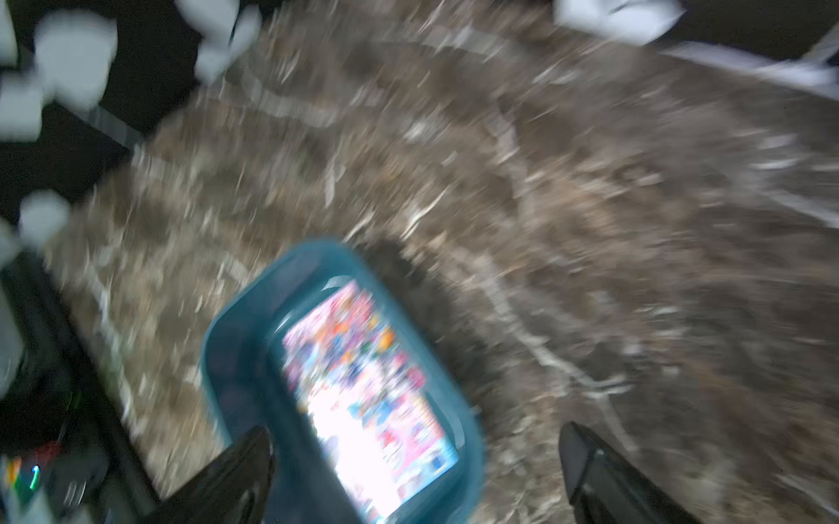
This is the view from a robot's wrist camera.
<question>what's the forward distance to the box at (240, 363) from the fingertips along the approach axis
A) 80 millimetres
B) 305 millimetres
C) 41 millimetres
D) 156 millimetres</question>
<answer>D</answer>
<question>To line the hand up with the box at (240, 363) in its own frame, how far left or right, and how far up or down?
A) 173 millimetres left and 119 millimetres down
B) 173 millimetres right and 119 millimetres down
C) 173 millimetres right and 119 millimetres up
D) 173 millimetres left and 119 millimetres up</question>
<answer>A</answer>
